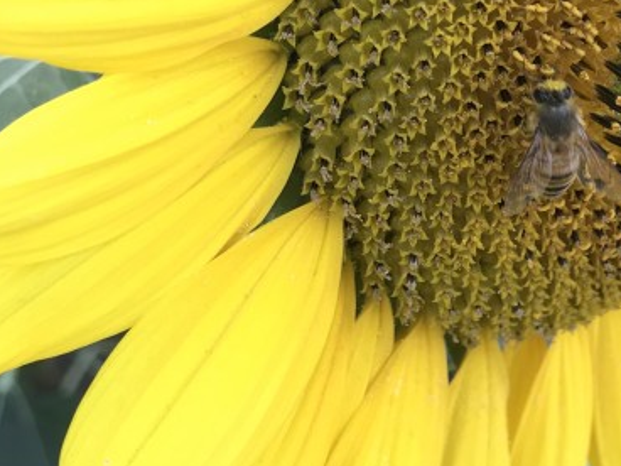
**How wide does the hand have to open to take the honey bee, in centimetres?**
Approx. 1.1 centimetres

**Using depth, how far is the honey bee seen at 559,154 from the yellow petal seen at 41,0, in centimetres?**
Approx. 7.0 centimetres

